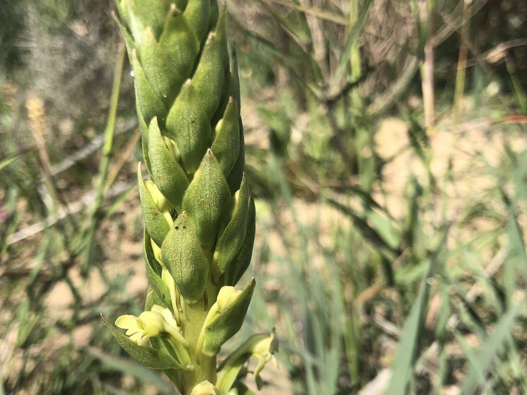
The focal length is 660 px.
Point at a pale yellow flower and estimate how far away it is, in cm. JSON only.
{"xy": [150, 326], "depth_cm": 16.3}
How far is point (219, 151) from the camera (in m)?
0.15
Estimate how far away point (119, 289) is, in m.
0.38
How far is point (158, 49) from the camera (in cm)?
14.6
